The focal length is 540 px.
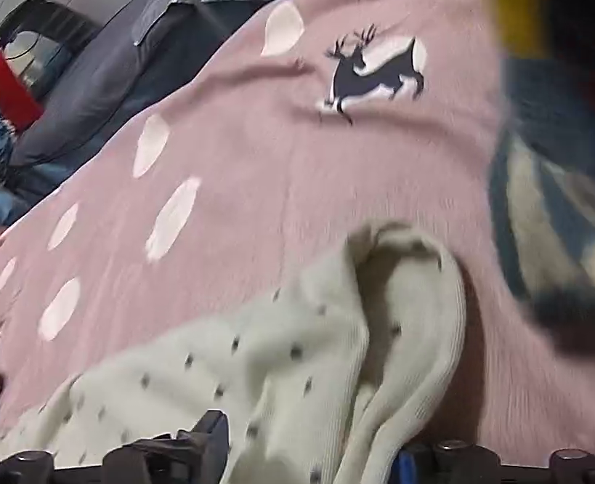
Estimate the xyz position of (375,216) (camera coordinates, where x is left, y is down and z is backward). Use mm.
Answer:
(-29, -10, -200)

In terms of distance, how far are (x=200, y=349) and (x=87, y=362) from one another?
0.665 feet

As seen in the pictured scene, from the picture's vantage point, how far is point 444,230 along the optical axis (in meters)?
0.166

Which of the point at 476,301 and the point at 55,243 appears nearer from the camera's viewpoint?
the point at 476,301

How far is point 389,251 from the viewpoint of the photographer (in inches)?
6.85

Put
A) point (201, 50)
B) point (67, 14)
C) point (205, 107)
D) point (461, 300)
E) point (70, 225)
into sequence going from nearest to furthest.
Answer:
point (461, 300) → point (205, 107) → point (70, 225) → point (201, 50) → point (67, 14)

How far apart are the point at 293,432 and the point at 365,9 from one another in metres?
0.257

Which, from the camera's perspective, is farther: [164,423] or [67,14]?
[67,14]

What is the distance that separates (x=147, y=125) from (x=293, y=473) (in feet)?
1.513

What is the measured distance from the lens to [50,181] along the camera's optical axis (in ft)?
5.353

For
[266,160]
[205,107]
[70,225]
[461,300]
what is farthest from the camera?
[70,225]

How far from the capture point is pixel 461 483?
0.247 ft

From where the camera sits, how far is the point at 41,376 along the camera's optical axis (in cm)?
42.3

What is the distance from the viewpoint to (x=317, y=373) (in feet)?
0.526

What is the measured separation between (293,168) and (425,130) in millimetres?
88

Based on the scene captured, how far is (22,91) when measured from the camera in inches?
64.96

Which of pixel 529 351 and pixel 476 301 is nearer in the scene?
pixel 529 351

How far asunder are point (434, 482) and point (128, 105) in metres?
1.195

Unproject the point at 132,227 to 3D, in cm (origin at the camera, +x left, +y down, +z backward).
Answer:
(13.8, -1.3, -43.9)

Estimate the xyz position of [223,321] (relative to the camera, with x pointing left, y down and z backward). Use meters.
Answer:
(0.028, 0.030, -0.203)

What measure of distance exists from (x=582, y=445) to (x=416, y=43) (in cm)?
20.7

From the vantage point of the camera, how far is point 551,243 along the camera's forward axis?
92mm

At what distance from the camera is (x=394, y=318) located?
0.158m
